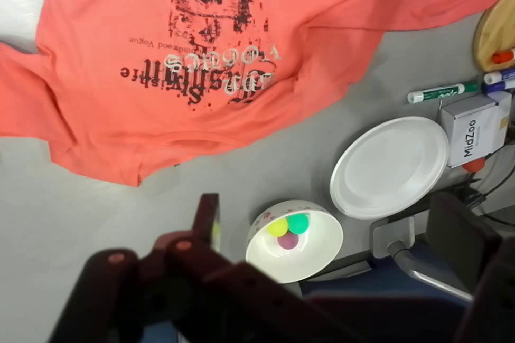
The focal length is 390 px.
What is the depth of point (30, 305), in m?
0.710
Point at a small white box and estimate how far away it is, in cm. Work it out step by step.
Location: (475, 129)
Edges: (446, 134), (508, 122)
Size in the image = sqrt((508 - 446)^2 + (134 - 122)^2) = 63 px
True size: about 11.5 cm
Depth = focal length * true size / size in the image = 390 * 11.5 / 63 = 71.2 cm
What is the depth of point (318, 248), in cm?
72.0
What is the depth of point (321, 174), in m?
0.697
